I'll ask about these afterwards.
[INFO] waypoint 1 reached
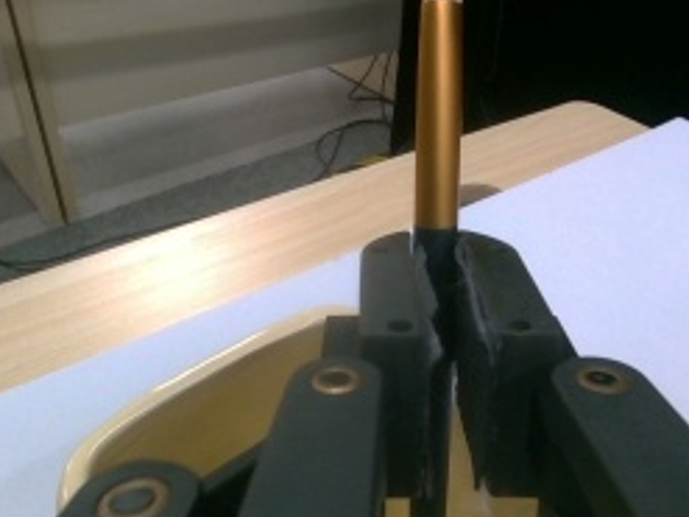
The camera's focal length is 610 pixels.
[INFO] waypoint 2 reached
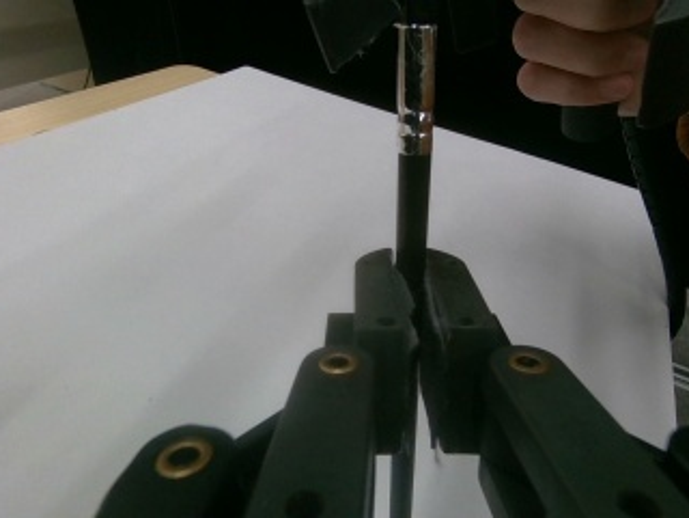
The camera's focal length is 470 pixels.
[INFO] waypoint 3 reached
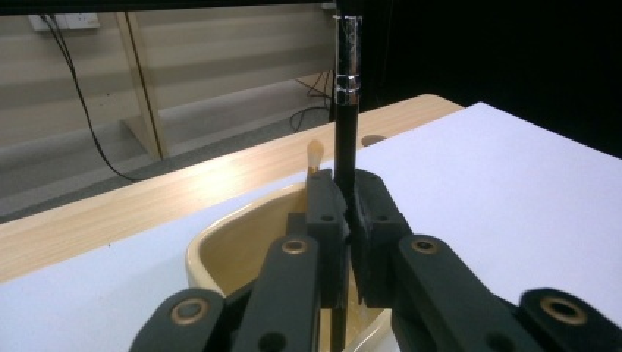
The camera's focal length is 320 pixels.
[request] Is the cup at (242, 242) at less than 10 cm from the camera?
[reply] no
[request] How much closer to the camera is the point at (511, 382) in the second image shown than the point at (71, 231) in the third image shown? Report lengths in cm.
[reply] 23 cm
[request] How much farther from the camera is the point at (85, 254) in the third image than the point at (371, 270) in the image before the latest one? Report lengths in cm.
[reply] 15 cm
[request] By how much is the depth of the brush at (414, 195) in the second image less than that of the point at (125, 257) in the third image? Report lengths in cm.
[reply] 16 cm
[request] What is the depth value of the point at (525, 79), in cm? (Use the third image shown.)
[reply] approx. 96 cm
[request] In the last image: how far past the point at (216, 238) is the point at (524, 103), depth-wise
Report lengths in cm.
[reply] approx. 84 cm
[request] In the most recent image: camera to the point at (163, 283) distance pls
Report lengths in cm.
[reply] approx. 24 cm
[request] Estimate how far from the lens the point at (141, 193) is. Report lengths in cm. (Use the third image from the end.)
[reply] approx. 159 cm
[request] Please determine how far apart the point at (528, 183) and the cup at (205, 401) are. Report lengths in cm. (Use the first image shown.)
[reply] approx. 35 cm
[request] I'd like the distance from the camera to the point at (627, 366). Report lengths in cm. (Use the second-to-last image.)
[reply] approx. 27 cm
